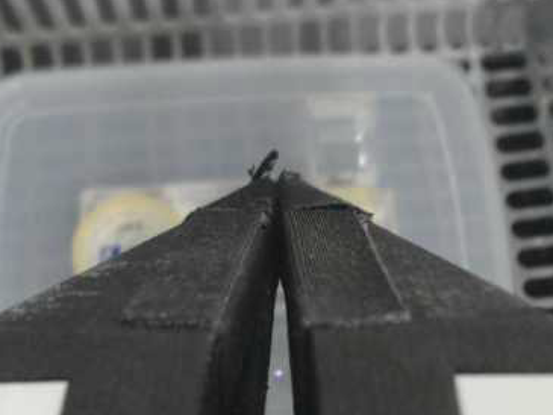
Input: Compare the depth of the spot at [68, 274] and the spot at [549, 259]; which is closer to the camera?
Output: spot at [68, 274]
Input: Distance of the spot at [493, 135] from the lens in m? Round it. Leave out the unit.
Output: 0.47
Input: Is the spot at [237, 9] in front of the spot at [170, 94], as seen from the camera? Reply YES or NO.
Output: NO
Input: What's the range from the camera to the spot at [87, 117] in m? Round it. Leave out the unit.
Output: 0.39
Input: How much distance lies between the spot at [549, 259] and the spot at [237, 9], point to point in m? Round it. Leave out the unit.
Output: 0.19
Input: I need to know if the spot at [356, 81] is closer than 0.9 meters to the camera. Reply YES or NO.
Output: YES
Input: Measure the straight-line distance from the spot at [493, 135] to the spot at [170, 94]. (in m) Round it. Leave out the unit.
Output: 0.17
